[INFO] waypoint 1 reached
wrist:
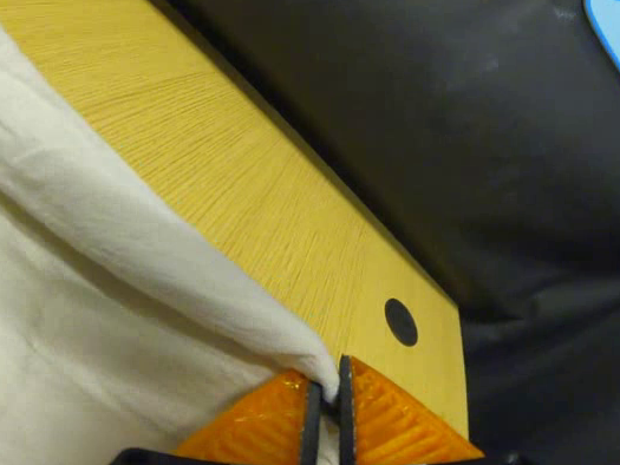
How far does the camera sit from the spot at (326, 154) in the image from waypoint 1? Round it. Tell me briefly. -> Estimated at 0.41 metres.
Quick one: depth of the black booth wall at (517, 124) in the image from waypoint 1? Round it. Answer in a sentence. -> It's roughly 0.32 metres from the lens.
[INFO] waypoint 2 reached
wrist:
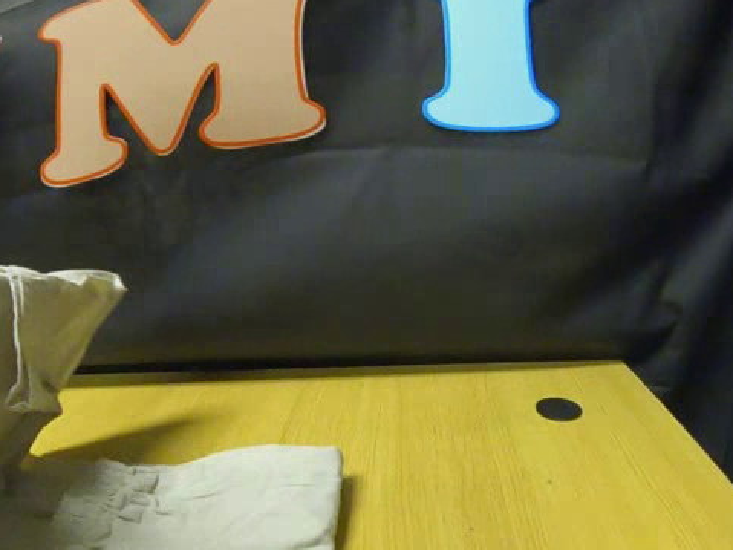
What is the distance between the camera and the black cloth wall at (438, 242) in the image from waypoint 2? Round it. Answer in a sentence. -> The black cloth wall at (438, 242) in the image from waypoint 2 sits about 0.60 metres away.
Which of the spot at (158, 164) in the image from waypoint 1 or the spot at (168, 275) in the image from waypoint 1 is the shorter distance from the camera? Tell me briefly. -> The spot at (168, 275) in the image from waypoint 1.
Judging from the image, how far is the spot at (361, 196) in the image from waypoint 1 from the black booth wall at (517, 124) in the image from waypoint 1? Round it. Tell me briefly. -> ~0.20 metres
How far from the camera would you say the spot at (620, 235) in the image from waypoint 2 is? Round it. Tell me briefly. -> Looks like 0.58 metres.
